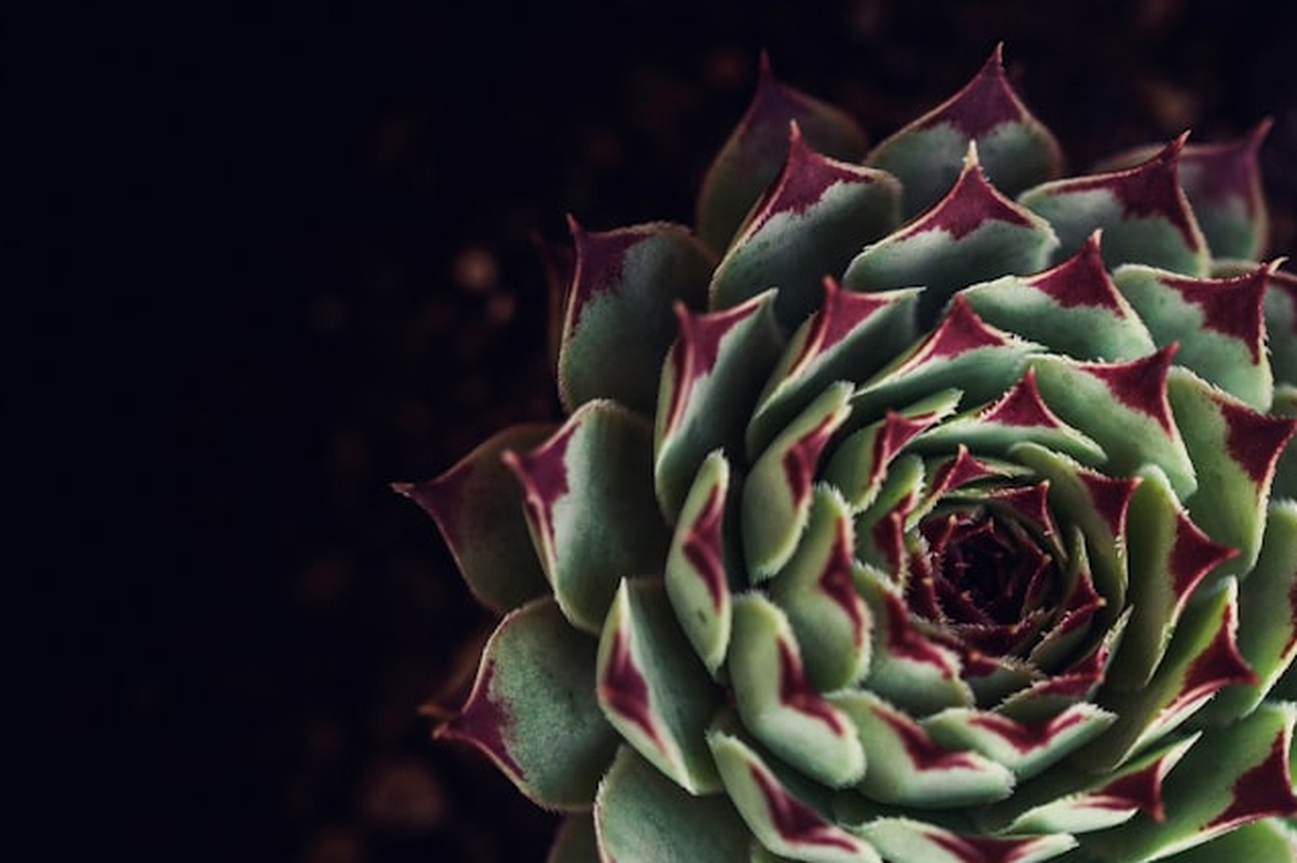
What's the grasp width for the central bud located at column 982, row 577?
a: 2.3 cm b: 1.2 cm
Answer: b
